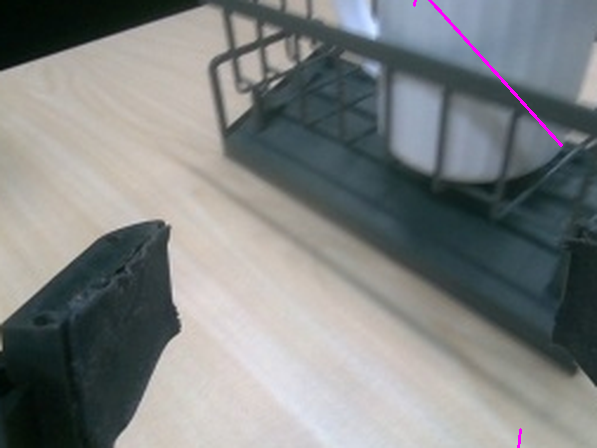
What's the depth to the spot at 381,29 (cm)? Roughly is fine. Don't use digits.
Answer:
Nineteen centimetres
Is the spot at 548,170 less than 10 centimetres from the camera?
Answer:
No
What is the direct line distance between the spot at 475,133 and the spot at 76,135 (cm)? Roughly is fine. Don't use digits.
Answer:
Twenty-eight centimetres
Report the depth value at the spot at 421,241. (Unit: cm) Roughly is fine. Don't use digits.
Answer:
Twenty-three centimetres
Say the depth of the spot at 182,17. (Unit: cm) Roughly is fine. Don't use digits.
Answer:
Fifty-three centimetres
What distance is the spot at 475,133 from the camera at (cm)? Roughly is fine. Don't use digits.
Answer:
Nineteen centimetres
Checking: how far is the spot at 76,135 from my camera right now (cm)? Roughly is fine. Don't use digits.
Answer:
Thirty-six centimetres
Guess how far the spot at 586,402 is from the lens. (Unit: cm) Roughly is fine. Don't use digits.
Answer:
Nineteen centimetres
